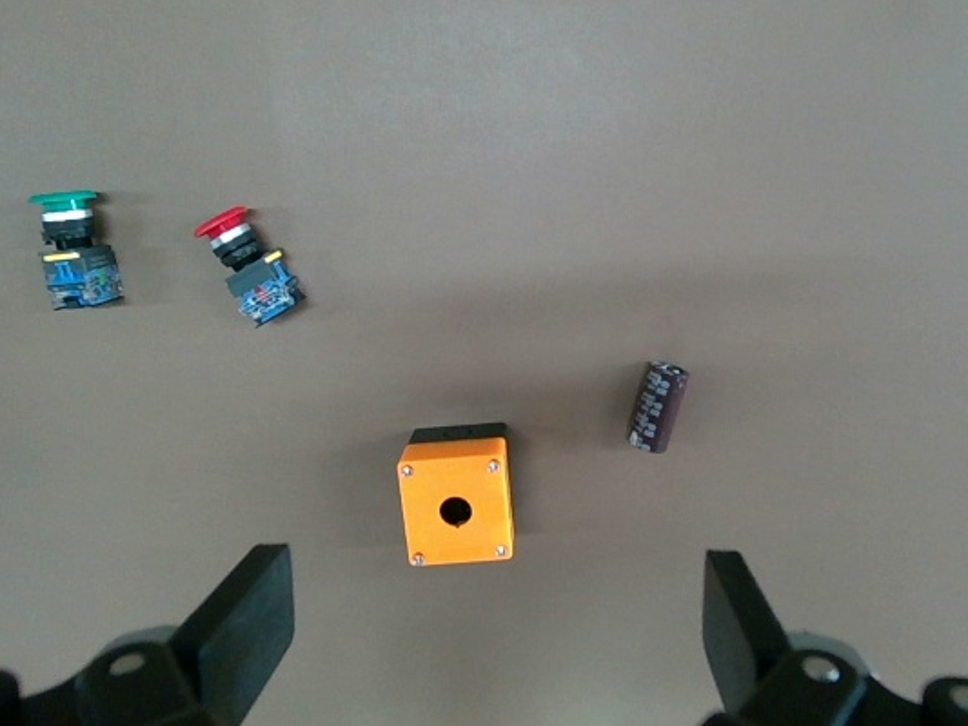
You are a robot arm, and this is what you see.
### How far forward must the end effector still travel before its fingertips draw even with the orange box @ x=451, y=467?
11.9 inches.

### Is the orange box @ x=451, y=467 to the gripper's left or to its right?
Left.

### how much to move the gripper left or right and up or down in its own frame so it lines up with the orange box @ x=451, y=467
Left: 2.1 inches / down: 3.2 inches.

